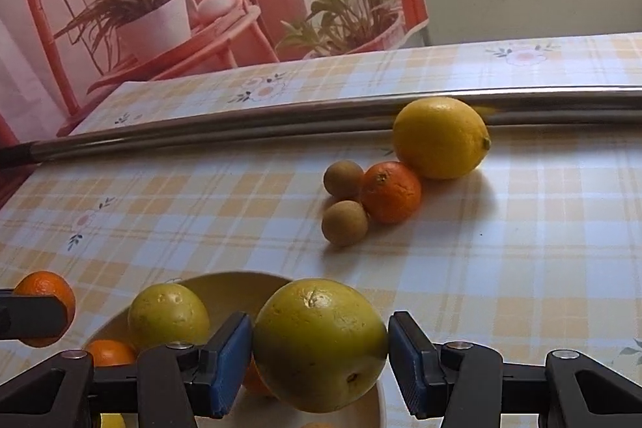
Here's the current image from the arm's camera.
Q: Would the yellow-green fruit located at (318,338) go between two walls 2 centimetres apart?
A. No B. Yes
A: A. No
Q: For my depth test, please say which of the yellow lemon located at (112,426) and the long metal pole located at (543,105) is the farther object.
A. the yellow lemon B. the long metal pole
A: B. the long metal pole
